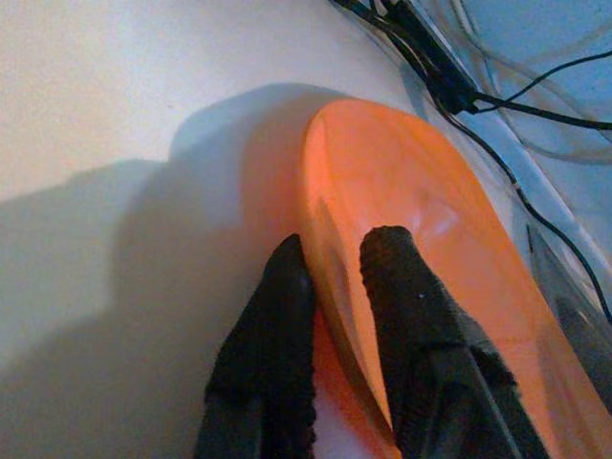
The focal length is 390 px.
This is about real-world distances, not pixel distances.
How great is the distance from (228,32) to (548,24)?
0.378 metres

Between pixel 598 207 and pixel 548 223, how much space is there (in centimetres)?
5.7

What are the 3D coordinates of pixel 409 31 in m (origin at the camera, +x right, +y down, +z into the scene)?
(0.104, -0.203, 0.393)

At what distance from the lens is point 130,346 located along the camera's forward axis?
7.5 cm

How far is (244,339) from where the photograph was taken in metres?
0.068

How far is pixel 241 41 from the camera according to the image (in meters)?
0.174

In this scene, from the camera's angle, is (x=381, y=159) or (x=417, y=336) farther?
(x=381, y=159)

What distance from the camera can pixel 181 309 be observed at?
85mm

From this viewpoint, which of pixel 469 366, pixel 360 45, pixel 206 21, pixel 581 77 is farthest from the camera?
pixel 581 77

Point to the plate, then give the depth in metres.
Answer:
(420, 209), 0.192 metres

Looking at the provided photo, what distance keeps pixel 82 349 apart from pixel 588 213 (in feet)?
1.796

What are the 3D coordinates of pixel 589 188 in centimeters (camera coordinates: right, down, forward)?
(33.2, -4.7, 45.1)

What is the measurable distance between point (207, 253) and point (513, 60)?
44.4 centimetres

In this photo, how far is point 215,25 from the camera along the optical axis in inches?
6.51

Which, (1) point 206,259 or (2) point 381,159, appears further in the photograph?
(2) point 381,159

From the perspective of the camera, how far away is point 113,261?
82 millimetres

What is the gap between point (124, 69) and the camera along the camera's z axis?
114mm

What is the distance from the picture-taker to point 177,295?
0.086 metres
